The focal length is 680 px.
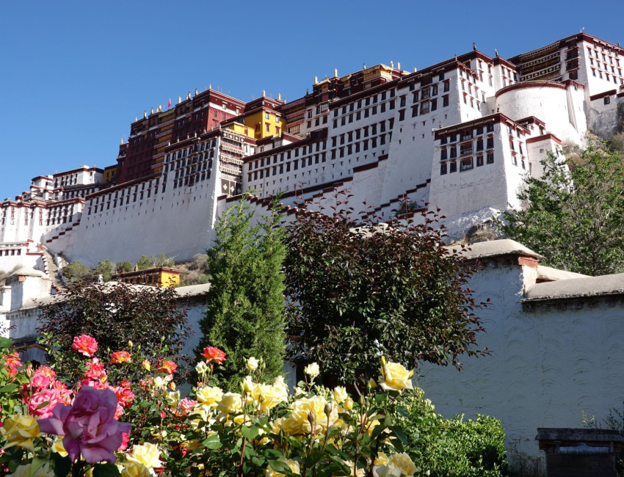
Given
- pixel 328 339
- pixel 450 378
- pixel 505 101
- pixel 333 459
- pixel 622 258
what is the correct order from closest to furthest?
pixel 333 459
pixel 328 339
pixel 450 378
pixel 622 258
pixel 505 101

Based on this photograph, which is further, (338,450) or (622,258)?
(622,258)

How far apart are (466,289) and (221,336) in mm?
3414

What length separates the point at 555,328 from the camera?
31.1 feet

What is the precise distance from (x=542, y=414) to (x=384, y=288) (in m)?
2.98

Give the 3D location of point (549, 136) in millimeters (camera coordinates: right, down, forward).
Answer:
(13996, -6035, 40219)

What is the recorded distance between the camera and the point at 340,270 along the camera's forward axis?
859 centimetres

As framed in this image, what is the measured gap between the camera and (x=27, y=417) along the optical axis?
2.60m

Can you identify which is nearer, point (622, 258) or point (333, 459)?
point (333, 459)

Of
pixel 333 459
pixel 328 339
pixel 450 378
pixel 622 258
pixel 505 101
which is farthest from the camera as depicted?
pixel 505 101

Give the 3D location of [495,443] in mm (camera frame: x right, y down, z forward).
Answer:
(2135, 2391, 7953)

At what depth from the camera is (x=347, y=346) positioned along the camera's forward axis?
328 inches

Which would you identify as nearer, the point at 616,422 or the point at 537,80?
the point at 616,422

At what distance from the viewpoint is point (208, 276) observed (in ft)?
148

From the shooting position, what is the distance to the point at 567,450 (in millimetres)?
5781

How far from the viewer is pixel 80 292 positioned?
1151 cm

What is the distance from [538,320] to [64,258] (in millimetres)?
62303

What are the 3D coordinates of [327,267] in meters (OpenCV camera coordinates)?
(0.19, 0.37, 8.59)

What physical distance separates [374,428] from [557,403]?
22.8ft

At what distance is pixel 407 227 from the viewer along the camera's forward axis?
9.55 meters

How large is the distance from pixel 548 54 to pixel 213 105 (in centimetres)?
3124

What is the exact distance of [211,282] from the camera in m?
9.66

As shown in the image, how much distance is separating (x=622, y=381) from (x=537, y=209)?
16901 millimetres
